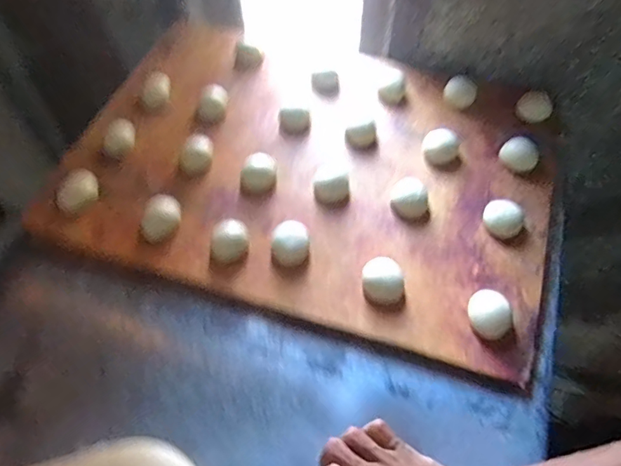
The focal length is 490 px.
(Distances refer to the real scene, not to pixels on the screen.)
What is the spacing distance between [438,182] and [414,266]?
13.2cm

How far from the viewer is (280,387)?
0.49 m

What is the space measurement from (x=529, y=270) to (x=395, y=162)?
211 millimetres

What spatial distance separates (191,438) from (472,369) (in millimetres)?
284

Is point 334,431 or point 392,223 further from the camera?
point 392,223

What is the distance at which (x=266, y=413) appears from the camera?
483 millimetres

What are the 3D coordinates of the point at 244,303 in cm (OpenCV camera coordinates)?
(-7.2, 7.8, 53.8)

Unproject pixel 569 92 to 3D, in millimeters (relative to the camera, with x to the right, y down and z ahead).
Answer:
(398, -216, 753)

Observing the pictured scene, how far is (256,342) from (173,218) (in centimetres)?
18.5

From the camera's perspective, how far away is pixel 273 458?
46.2 centimetres

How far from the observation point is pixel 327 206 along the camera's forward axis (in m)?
0.60

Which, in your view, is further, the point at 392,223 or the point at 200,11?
the point at 200,11

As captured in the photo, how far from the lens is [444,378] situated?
0.50 metres

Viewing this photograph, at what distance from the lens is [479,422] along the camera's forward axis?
0.48m

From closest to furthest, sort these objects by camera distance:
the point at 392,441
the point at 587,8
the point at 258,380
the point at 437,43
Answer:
the point at 392,441
the point at 258,380
the point at 587,8
the point at 437,43

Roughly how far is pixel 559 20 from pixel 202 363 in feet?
2.08

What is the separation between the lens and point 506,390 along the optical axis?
48.6 cm

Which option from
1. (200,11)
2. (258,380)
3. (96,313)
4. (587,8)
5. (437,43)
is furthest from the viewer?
(200,11)

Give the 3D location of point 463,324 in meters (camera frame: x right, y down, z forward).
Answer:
(0.161, 0.096, 0.515)

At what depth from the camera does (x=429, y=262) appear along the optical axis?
0.56 meters

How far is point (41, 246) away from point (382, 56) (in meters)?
0.55

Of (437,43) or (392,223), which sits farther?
(437,43)

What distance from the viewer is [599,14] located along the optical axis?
62.0 centimetres
